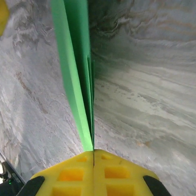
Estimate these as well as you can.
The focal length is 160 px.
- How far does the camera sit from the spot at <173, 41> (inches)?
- Its depth is about 3.7 inches.
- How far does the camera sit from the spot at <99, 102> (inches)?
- Its depth is about 5.7 inches.
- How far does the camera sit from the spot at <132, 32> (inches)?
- Its depth is about 4.4 inches.
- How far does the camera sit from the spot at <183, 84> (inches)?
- Its depth is about 3.7 inches.
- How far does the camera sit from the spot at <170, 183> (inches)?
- Its depth is about 4.2 inches.
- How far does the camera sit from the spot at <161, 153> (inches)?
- Its depth is about 4.2 inches.
